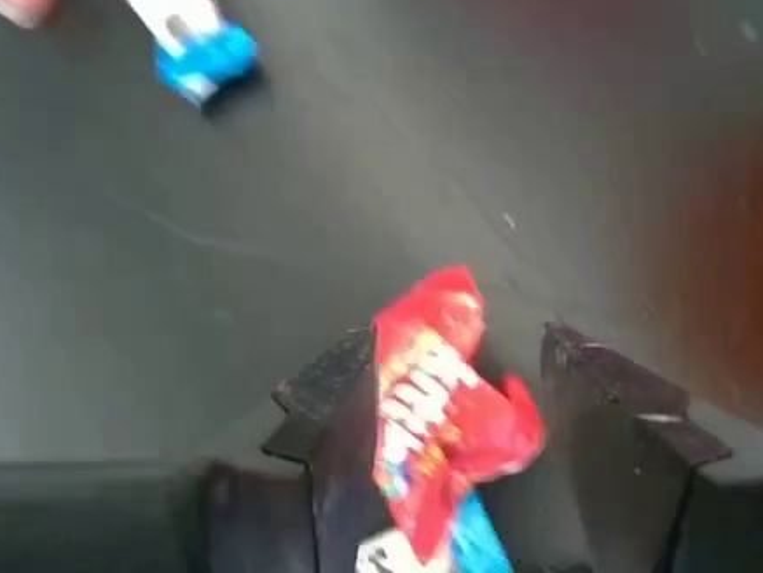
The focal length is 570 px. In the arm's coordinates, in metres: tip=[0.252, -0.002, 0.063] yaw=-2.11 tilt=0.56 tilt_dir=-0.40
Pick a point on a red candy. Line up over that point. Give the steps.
Red candy: pixel (458, 439)
Where the gripper would land: (462, 357)
Offset right in the picture ≈ -0.001 m
Offset up in the picture ≈ -0.022 m
Picture right, in the arm's axes = (cos(yaw), sin(yaw)) = (cos(-2.11), sin(-2.11)) = (-0.513, -0.858)
Picture up, in the arm's axes = (-sin(yaw), cos(yaw)) = (0.858, -0.513)
Move = offset right × picture right + offset up × picture up = -0.001 × (-0.513, -0.858) + (-0.022) × (0.858, -0.513) = (-0.018, 0.012) m
Goal = tip + move = (0.252, -0.002) + (-0.018, 0.012) = (0.234, 0.010) m
Length of the move = √((-0.018)² + 0.012²) = 0.022 m
Lined up to begin with (within 0.02 m)? 0.022 ≥ 0.02, so no
